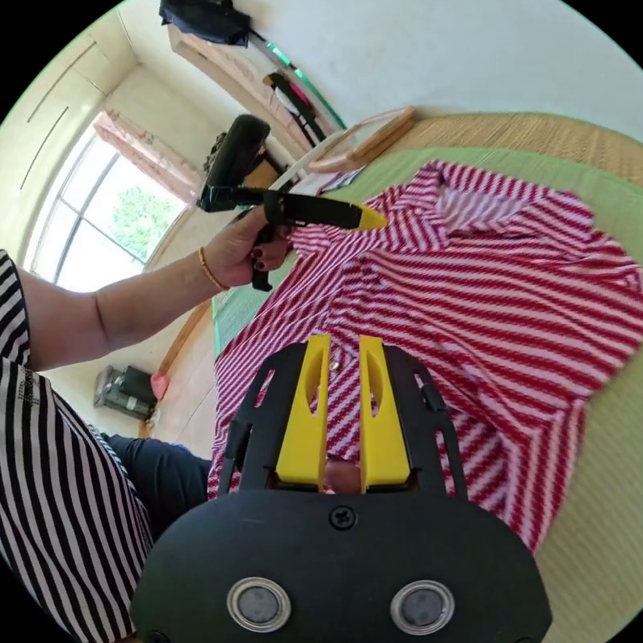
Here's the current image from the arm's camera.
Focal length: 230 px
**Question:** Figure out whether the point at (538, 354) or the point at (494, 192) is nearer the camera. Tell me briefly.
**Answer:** The nearer one is the point at (538, 354).

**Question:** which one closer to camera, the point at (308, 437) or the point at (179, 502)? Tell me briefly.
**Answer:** The point at (308, 437), it seems.

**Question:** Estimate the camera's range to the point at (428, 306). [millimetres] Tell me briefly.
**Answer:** 178 mm or so.

